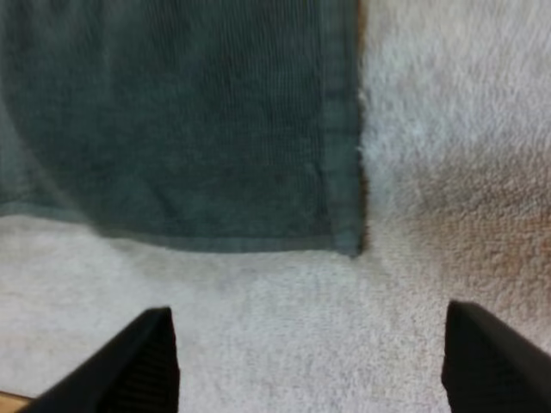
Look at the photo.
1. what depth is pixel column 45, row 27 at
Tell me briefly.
The depth at pixel column 45, row 27 is 288 mm.
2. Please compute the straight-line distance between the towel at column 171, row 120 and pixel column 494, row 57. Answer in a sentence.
The distance from the towel at column 171, row 120 to pixel column 494, row 57 is 145 mm.
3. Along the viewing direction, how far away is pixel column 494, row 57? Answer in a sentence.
The camera sees pixel column 494, row 57 at a depth of 184 mm.
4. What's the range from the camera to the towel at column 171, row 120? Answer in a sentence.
The towel at column 171, row 120 appears at a camera distance of 254 mm.
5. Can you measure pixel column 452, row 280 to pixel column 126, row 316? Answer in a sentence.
Pixel column 126, row 316 lies at a distance from pixel column 452, row 280 of about 181 mm.
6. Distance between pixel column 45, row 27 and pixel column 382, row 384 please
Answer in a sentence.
The distance separating pixel column 45, row 27 and pixel column 382, row 384 is roughly 252 mm.
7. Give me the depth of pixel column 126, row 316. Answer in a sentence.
The camera's distance to pixel column 126, row 316 comes out to 294 mm.
